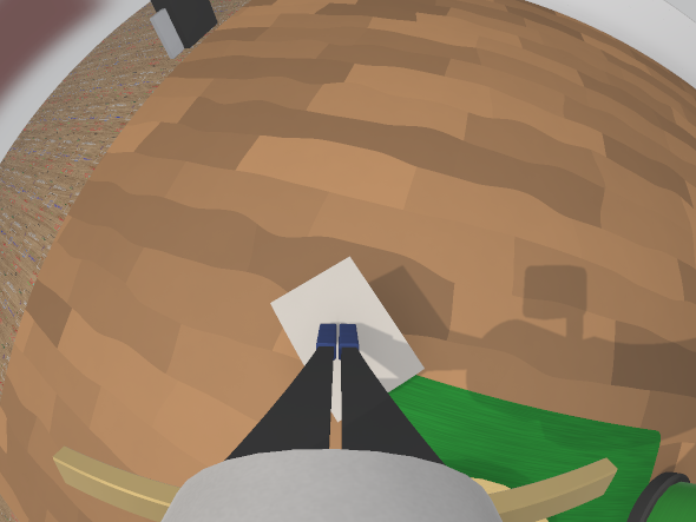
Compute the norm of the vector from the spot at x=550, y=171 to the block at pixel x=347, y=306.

25.8 centimeters

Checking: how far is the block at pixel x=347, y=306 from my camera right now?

17.0 centimeters

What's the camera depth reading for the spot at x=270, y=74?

35.4 centimeters

